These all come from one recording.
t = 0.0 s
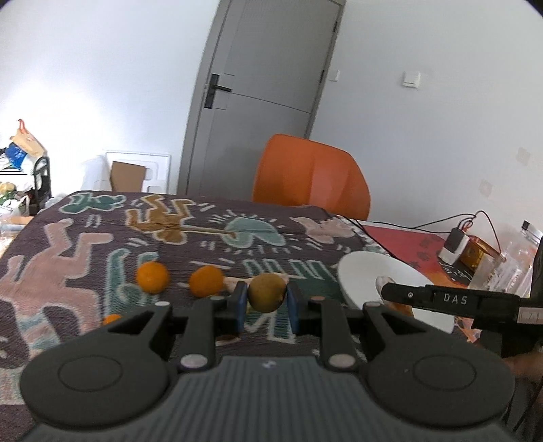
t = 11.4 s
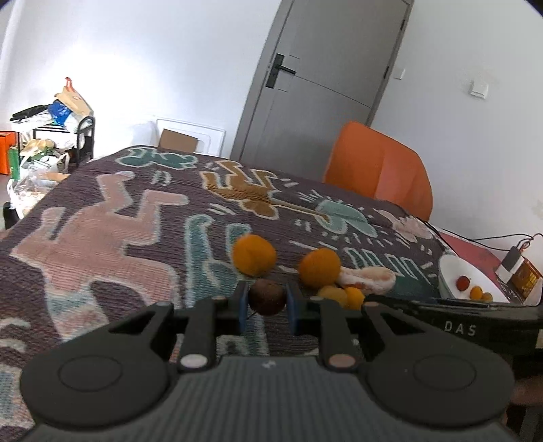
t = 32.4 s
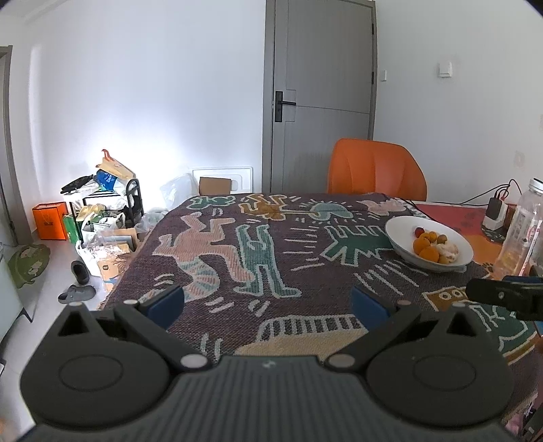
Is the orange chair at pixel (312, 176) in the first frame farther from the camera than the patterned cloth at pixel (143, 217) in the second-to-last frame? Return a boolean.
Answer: true
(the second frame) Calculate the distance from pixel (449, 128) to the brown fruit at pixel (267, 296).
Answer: roughly 51.9 inches
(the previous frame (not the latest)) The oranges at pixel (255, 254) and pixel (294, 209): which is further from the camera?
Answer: pixel (294, 209)
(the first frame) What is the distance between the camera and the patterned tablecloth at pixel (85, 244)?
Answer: roughly 11.4 inches
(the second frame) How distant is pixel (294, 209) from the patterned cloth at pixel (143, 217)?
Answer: roughly 8.1 inches
